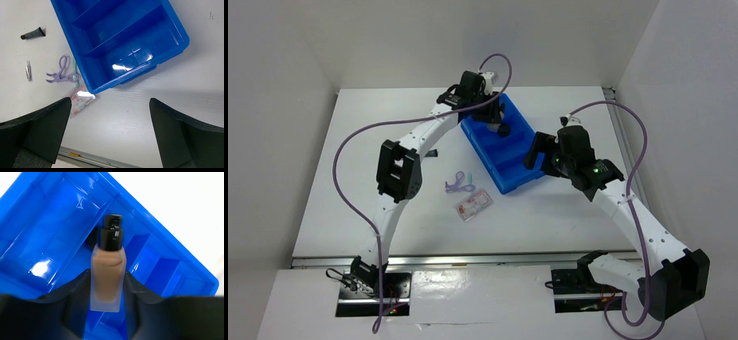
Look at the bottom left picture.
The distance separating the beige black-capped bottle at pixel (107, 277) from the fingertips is 1.7 cm.
